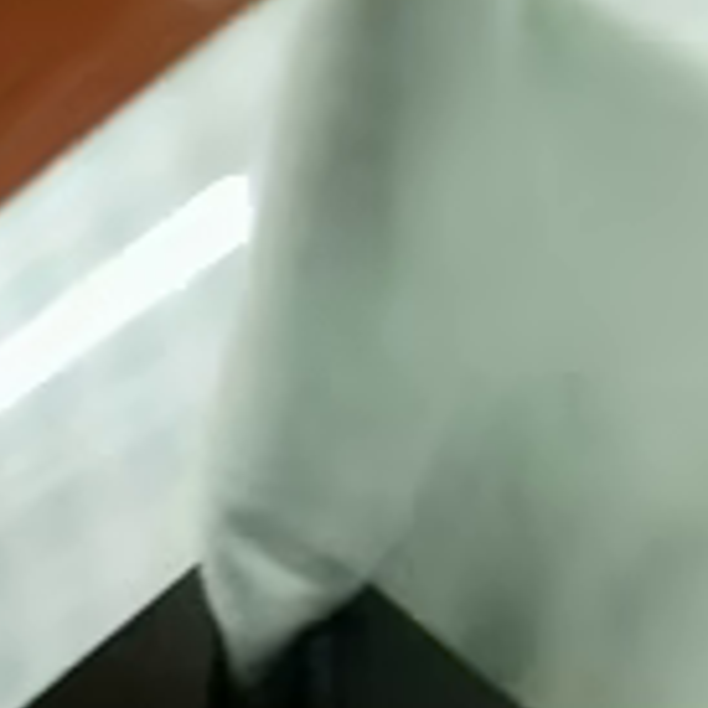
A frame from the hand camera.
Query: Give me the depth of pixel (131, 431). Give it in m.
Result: 0.695 meters
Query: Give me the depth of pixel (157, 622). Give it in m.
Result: 0.161 meters
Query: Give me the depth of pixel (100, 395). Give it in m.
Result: 0.717 meters
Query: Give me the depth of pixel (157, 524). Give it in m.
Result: 0.669 meters
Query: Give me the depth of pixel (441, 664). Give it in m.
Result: 0.146 meters
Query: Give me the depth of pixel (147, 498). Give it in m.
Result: 0.678 meters
